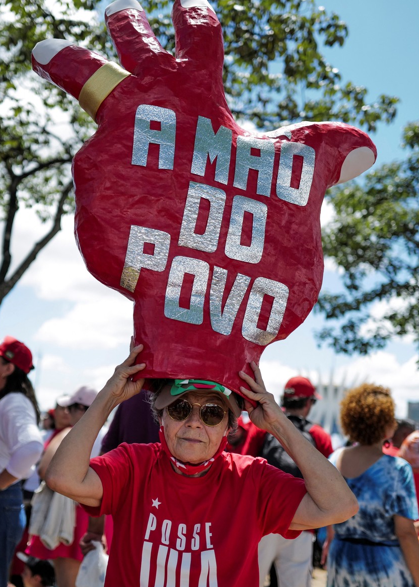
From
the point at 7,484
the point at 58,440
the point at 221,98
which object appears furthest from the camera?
the point at 58,440

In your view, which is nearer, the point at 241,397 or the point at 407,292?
the point at 241,397

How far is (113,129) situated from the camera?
2.17m

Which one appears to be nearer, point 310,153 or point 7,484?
point 310,153

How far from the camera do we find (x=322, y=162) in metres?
2.43

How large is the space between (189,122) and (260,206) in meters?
0.36

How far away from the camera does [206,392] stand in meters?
2.07

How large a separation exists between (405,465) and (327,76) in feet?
15.2

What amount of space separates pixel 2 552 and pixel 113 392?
1915 millimetres

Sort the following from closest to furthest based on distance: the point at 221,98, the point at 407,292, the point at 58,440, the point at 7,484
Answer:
the point at 221,98 → the point at 7,484 → the point at 58,440 → the point at 407,292

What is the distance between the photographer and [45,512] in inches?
168

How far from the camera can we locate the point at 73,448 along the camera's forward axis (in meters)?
1.90

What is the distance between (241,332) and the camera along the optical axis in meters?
2.16

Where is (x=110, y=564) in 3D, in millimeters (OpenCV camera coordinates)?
(-295, 807, 1981)

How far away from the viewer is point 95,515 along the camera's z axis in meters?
2.00

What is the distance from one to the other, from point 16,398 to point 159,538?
1962mm

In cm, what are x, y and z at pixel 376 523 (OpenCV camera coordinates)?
(86, 118, 341)

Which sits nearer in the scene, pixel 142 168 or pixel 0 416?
pixel 142 168

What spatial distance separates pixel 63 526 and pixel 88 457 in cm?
252

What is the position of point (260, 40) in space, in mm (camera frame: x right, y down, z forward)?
(488, -2409, 6499)

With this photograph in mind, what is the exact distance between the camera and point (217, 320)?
2.14m

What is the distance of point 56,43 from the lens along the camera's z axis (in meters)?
2.27

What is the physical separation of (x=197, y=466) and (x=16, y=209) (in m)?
6.86
